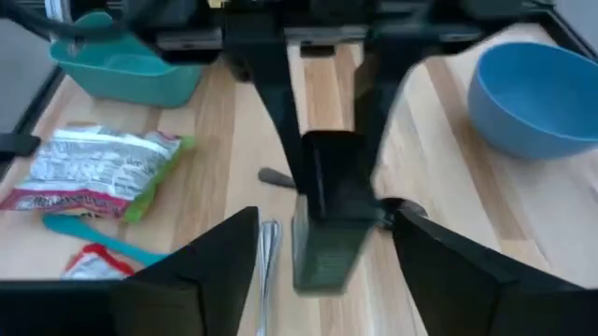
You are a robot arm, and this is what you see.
Query: If the end effector should aim straight at the blue bin at [146, 76], what in-plane move is needed?
[a] 17.5 cm to the right, 3.6 cm down [b] 17.5 cm to the left, 3.6 cm up [c] 17.5 cm to the right, 3.6 cm up [d] 17.5 cm to the left, 3.6 cm down
Result: b
Query: Measured only along the gripper's pointing direction, how far away from the fingertips is the blue bin at [146, 76]?
[a] 6.2 cm [b] 24.3 cm [c] 3.1 cm [d] 12.3 cm
Result: b
